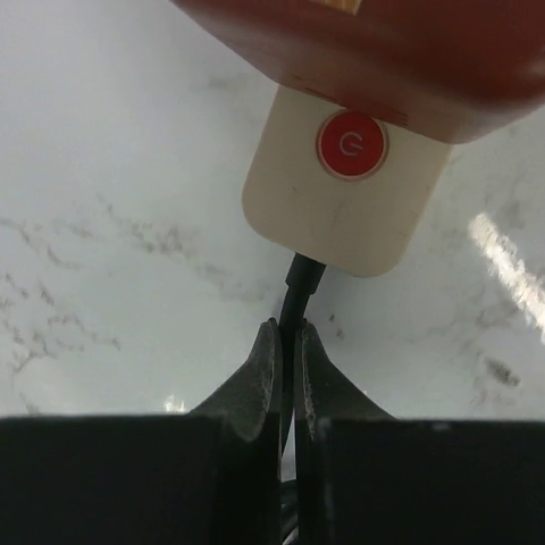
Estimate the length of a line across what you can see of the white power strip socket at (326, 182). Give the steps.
Physical span: about 4.6 cm
Opposite edges: (254, 157), (420, 216)
Span in pixels = sqrt((420 - 254)^2 + (216 - 157)^2) = 176 px
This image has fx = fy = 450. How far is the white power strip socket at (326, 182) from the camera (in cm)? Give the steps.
Depth = focal length * physical span / span in pixels = 450 * 4.6 / 176 = 11.8 cm
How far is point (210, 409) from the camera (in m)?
0.079
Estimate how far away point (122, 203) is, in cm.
15.7
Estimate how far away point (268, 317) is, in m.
0.155
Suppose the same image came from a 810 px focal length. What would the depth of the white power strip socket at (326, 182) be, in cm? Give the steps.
Depth = focal length * physical span / span in pixels = 810 * 4.6 / 176 = 21.2 cm
